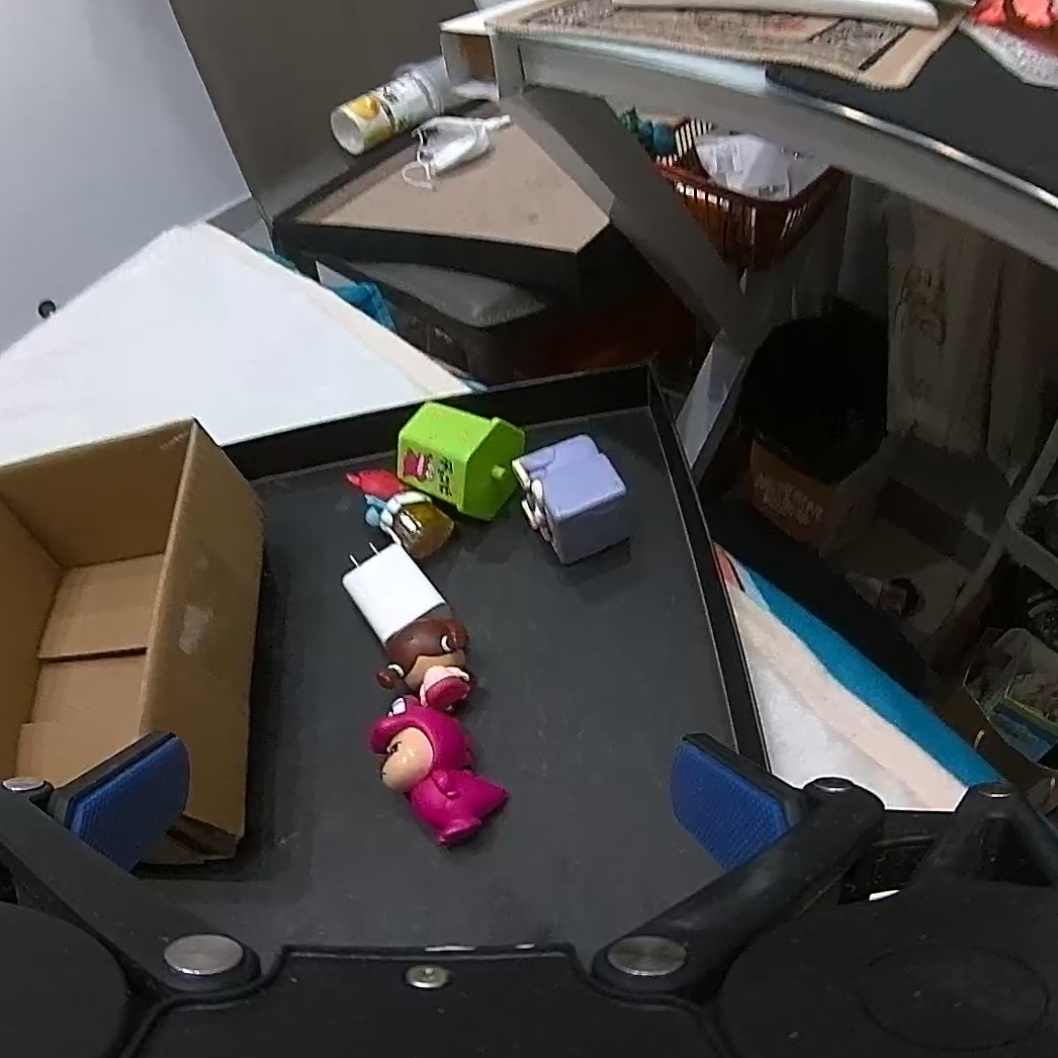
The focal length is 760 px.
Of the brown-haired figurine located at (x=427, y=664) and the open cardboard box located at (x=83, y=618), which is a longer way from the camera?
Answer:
The open cardboard box
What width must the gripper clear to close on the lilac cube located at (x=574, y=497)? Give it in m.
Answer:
0.051 meters
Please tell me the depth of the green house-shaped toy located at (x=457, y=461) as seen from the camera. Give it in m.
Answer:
0.362 meters
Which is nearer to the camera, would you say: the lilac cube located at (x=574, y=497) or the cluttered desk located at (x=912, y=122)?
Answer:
The cluttered desk
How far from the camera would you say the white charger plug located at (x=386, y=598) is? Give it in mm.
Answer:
359 millimeters
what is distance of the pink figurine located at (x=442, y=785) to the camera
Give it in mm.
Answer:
291 millimeters
